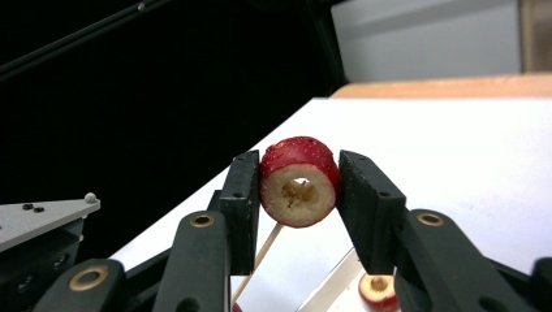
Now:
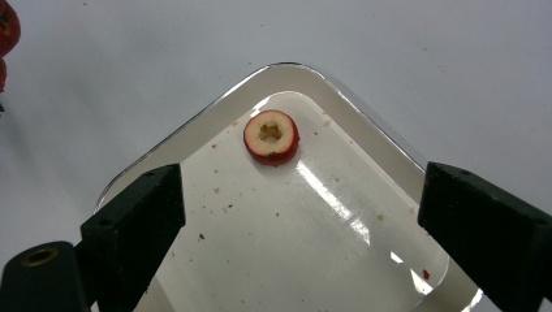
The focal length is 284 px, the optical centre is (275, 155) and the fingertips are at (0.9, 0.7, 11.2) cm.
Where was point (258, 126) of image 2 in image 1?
[368, 281]
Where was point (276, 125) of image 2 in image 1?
[380, 280]
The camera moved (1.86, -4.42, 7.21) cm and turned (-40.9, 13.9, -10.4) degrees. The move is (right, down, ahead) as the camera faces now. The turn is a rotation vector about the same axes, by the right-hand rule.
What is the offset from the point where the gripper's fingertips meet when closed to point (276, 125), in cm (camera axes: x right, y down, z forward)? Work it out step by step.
In image 1: (380, 280)
Lens distortion: small
Corrected for the turn = (380, 280) rotated by (40.9, -13.9, 10.4) degrees = (298, 76)
Parallax in y = 76 − 125 = -49 px
Pixels from centre = 76 − 155 = -79 px
Depth = (focal length × move down − pixels from centre × move ahead) ÷ parallax = (284 × (-4.42) − (-79) × 7.21) ÷ (-49) = (-1255.28 − (-569.59)) ÷ (-49) = -685.69 ÷ (-49) = 14.0 cm
Right of the camera = (x − centre x) × depth ÷ focal length = (276 − 275) × 14.0 ÷ 284 = 0.0 cm
Down from the camera = (y − centre y) × depth ÷ focal length = (125 − 155) × 14.0 ÷ 284 = -1.5 cm
Offset = (right, down, depth) − fingertips = (0.0, -1.5, 14.0) − (0.9, 0.7, 11.2) = (-0.9, -2.2, 2.8) cm
Would closing now pinch that exact spot? no
